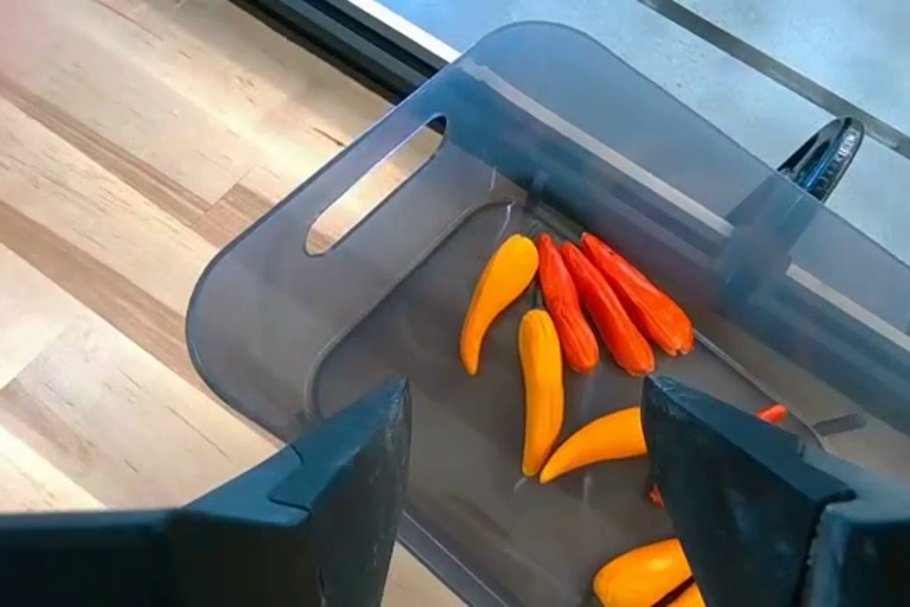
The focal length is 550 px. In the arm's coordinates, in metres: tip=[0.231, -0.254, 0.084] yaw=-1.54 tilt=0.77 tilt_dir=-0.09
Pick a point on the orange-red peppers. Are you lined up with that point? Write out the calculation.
Orange-red peppers: at (585, 338)
Where the gripper would land if lowered straight down: (484, 459)
Offset right in the image ≈ 0.035 m
Offset up in the image ≈ 0.042 m
Image right, in the arm's axes = (cos(yaw), sin(yaw)) = (cos(-1.54), sin(-1.54)) = (0.031, -1.000)
Image up, in the arm's axes = (-sin(yaw), cos(yaw)) = (1.000, 0.031)
Move = offset right × image right + offset up × image up = 0.035 × (0.031, -1.000) + 0.042 × (1.000, 0.031) = (0.043, -0.034) m
Goal = tip + move = (0.231, -0.254) + (0.043, -0.034) = (0.274, -0.288) m
Distance to move = √(0.043² + (-0.034)²) = 0.055 m
Lined up (within 0.02 m)? 0.055 ≥ 0.02, so no
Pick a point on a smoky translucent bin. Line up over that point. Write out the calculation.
Smoky translucent bin: at (373, 253)
Where the gripper would land if lowered straight down: (484, 459)
Offset right in the image ≈ -0.045 m
Offset up in the image ≈ 0.077 m
Image right, in the arm's axes = (cos(yaw), sin(yaw)) = (cos(-1.54), sin(-1.54)) = (0.031, -1.000)
Image up, in the arm's axes = (-sin(yaw), cos(yaw)) = (1.000, 0.031)
Move = offset right × image right + offset up × image up = -0.045 × (0.031, -1.000) + 0.077 × (1.000, 0.031) = (0.076, 0.047) m
Goal = tip + move = (0.231, -0.254) + (0.076, 0.047) = (0.307, -0.207) m
Distance to move = √(0.076² + 0.047²) = 0.089 m
Already lined up (within 0.02 m)? 0.089 ≥ 0.02, so no
